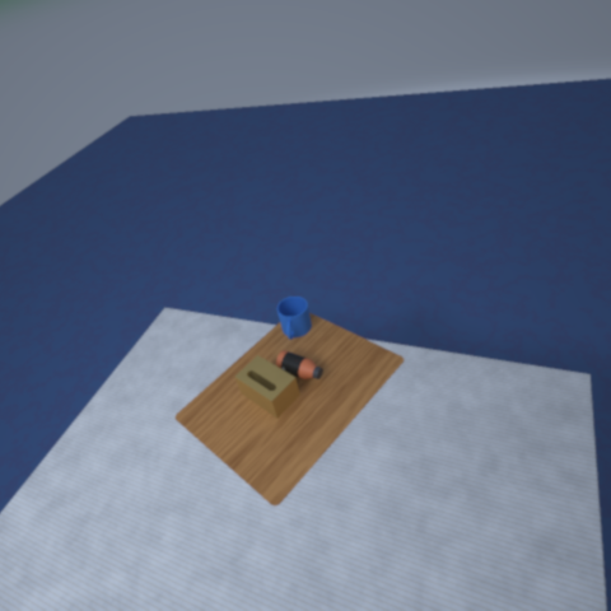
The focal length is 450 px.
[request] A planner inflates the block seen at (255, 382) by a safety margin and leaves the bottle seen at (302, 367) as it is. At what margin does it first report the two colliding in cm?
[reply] 2.0 centimeters
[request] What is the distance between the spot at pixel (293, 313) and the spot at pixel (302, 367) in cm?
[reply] 23.4 centimeters
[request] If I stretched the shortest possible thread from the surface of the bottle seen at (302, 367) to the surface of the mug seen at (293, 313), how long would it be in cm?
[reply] 4.4 centimeters
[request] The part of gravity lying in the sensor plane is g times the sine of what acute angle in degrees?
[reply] 49 deg
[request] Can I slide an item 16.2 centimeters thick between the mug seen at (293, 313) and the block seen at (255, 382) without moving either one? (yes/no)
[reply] no
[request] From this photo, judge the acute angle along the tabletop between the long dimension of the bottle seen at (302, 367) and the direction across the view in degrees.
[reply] 30 deg
